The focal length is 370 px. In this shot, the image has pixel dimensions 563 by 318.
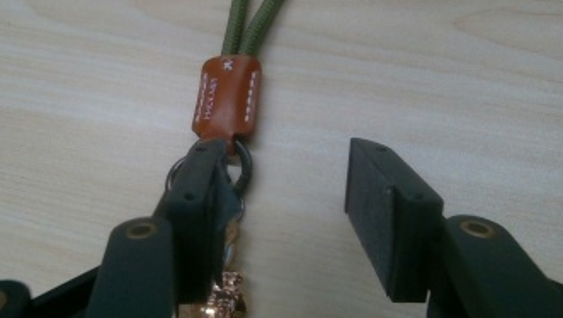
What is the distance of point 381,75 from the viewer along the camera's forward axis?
0.483 ft

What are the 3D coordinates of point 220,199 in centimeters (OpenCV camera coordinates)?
(-1.5, 1.0, 9.1)

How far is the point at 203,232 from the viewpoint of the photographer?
0.072 m

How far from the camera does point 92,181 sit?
0.152 m

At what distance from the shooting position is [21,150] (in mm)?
161

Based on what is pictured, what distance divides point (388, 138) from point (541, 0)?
0.081 meters

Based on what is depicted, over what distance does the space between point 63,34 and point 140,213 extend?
0.104m

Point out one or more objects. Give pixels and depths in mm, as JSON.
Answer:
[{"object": "keychain", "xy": [230, 99], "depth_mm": 141}]

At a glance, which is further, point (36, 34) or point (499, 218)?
point (36, 34)

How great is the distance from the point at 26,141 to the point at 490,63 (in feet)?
0.654

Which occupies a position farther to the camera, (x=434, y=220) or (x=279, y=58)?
(x=279, y=58)

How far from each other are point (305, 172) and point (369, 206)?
5.4cm

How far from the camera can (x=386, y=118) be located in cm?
14.3

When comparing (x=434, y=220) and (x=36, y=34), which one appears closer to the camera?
(x=434, y=220)

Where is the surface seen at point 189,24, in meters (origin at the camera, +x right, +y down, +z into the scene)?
(-0.043, -0.062, 0.166)

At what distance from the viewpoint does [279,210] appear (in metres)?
0.139

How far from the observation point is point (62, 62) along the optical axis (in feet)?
0.561

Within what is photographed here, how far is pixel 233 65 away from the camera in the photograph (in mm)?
144
